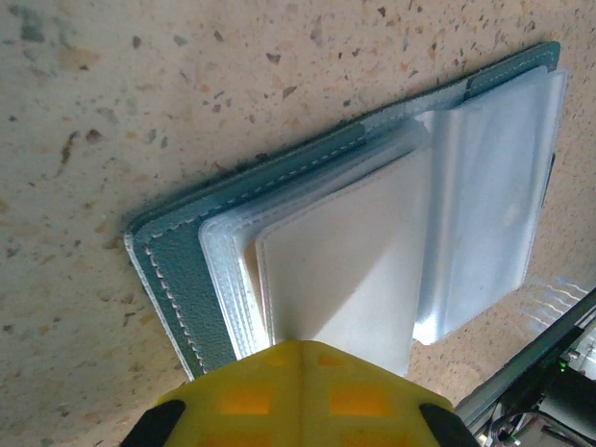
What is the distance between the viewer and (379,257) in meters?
0.100

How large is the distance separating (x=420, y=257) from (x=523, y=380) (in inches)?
13.25

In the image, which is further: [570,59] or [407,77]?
[570,59]

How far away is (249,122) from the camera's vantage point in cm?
7.5

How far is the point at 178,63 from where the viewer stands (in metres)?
0.063

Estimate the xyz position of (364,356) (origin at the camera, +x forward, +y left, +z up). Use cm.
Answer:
(11.6, -2.1, -4.1)

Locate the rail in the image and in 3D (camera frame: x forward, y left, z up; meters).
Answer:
(520, 366), at (0.342, -0.205, -0.132)

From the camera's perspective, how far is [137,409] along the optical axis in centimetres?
8.6

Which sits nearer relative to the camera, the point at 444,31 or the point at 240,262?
the point at 240,262

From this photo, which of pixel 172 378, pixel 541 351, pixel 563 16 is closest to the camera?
pixel 172 378

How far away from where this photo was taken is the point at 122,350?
0.255 ft

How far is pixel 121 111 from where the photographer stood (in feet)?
0.198

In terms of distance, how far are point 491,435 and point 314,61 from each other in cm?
40.4

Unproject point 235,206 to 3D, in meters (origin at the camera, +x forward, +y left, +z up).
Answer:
(0.076, 0.013, 0.004)

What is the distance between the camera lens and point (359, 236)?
0.092m

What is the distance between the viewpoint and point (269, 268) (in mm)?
77

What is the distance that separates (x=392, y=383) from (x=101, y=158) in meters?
0.065

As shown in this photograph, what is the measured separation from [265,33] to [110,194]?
0.135 feet
